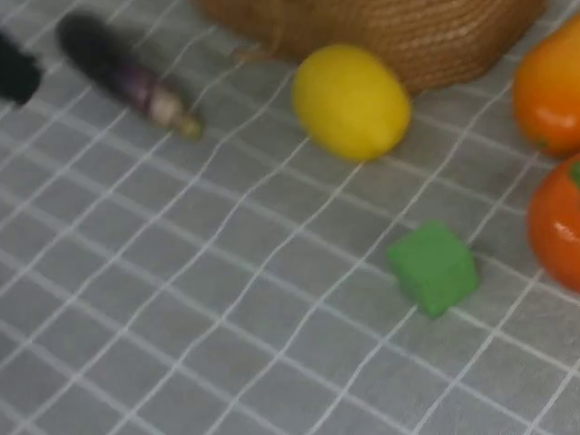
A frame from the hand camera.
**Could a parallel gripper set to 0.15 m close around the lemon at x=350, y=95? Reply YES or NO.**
YES.

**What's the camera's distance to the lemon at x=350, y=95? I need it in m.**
0.504 m.

